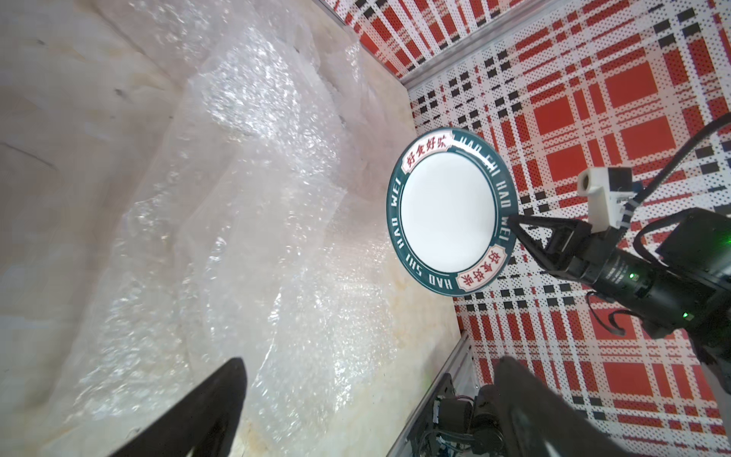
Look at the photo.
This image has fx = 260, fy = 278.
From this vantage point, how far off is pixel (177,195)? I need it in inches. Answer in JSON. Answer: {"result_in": 8.6}
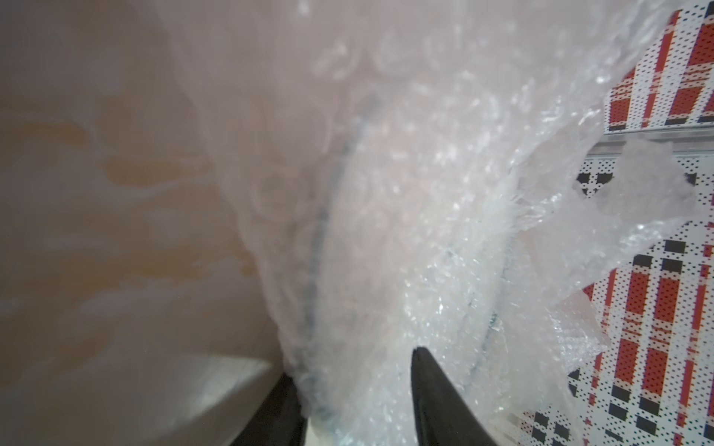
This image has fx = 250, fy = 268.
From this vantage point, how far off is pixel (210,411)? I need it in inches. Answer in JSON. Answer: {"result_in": 2.9}
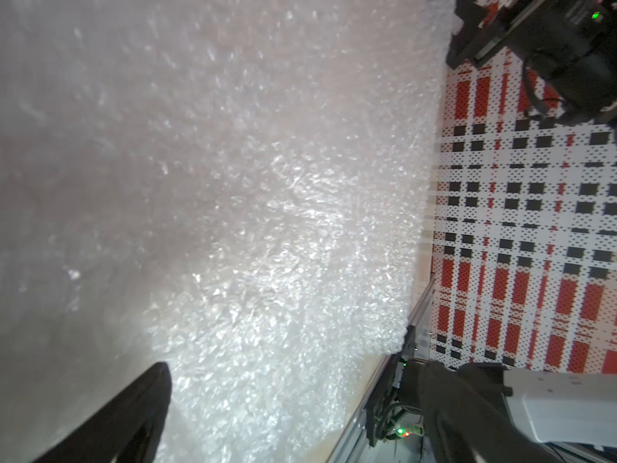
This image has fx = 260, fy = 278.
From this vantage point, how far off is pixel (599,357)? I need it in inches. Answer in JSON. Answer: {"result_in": 20.8}
